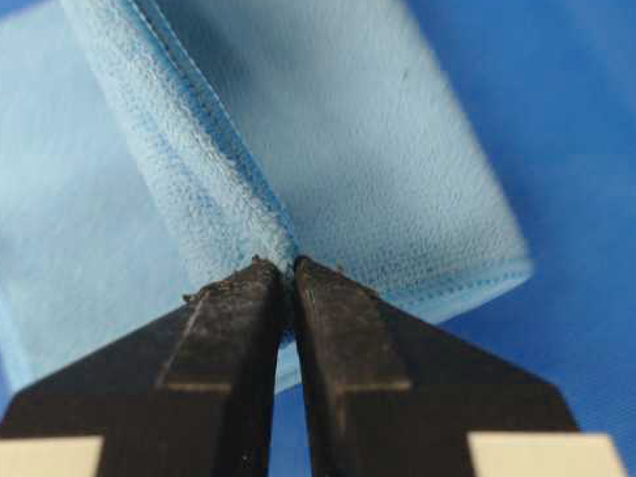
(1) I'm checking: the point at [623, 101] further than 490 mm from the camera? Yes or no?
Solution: No.
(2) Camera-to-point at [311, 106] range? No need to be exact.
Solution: 247 mm.
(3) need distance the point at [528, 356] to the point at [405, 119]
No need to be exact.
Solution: 75 mm.
